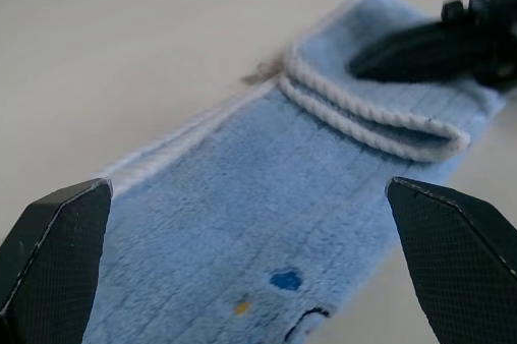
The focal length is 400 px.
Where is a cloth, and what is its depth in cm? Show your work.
Pixel: (251, 222)
Endpoints: (166, 137), (347, 299)
Size in the image = √((347 - 166)² + (299 - 137)²) = 243 px
Physical size ≈ 10.7 cm
Distance from the camera = focal length × physical size / size in the image = 400 × 10.7 / 243 = 17.6 cm
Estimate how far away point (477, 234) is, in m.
0.068
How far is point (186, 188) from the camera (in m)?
0.171
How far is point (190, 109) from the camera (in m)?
0.218
